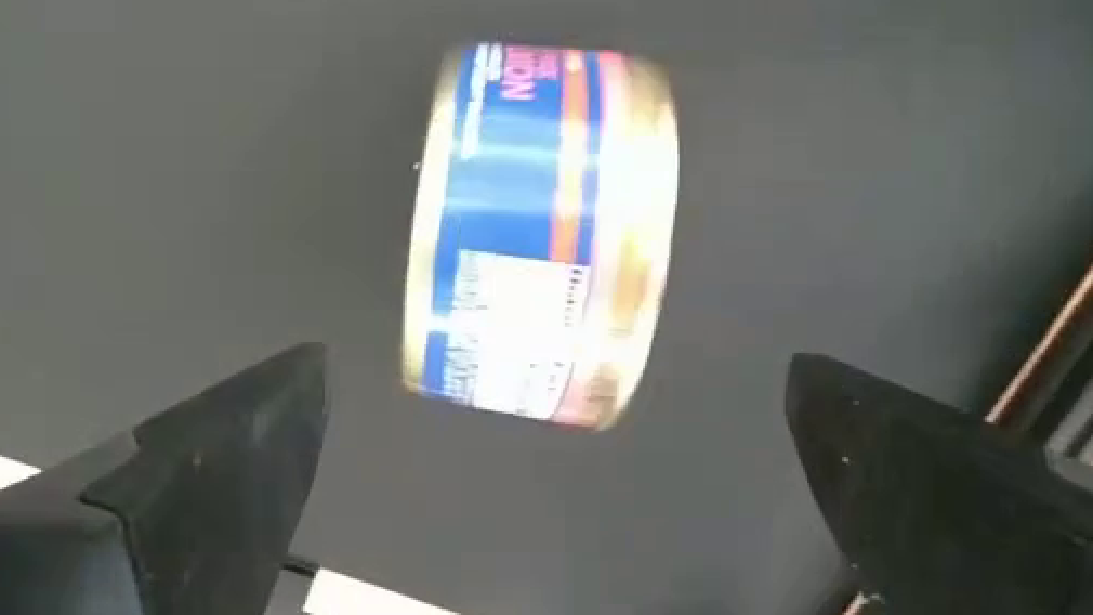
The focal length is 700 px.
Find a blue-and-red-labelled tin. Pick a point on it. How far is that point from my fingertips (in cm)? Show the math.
Where the fingertips would meet: at (567, 371), depth ≈ 10.9 cm
Blue-and-red-labelled tin: at (546, 204), depth ≈ 12.1 cm
Forward = object depth - fingertip depth = 12.1 - 10.9 = 1.2 cm
Right of the fingertips ≈ -0.3 cm
Down from the fingertips ≈ -2.7 cm
Total distance = √(forward² + right² + down²) = √(1.2² + (-0.3)² + (-2.7)²) = 3.0 cm
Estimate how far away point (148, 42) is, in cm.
18.2
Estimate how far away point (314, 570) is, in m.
0.229
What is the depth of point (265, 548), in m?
0.084
